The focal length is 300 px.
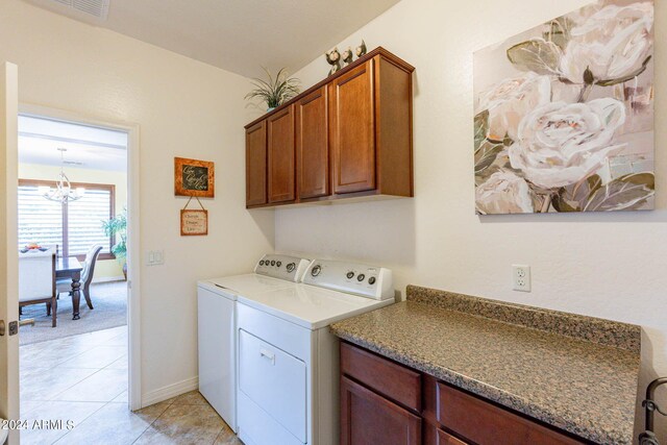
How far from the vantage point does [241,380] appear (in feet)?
5.92

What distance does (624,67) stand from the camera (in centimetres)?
107

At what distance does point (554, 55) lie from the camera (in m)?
1.23

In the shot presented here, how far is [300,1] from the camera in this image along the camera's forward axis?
181cm

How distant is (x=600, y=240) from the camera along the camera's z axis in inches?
45.1

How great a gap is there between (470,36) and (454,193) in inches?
30.6

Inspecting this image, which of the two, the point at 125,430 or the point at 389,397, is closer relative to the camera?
the point at 389,397

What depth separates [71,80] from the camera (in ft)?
6.28

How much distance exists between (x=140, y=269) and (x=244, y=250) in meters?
0.81

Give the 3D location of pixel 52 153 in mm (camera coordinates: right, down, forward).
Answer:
(-4517, -1106, 4848)

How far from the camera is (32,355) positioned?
9.62ft

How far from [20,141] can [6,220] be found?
4.27 m

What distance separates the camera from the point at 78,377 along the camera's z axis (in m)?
2.55

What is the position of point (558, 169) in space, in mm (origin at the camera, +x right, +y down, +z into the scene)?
(907, -215, 1217)

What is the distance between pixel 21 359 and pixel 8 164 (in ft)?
9.40

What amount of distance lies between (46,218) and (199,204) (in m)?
5.49

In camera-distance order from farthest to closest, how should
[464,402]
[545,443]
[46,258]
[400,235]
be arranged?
[46,258] > [400,235] > [464,402] > [545,443]

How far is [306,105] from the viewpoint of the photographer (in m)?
2.01

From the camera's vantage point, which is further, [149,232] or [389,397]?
[149,232]

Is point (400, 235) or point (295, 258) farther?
point (295, 258)

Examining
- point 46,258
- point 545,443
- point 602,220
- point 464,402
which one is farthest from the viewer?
point 46,258

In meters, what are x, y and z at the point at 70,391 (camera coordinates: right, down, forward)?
(-2.04, 1.31, 2.34)

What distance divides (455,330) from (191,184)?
6.99ft
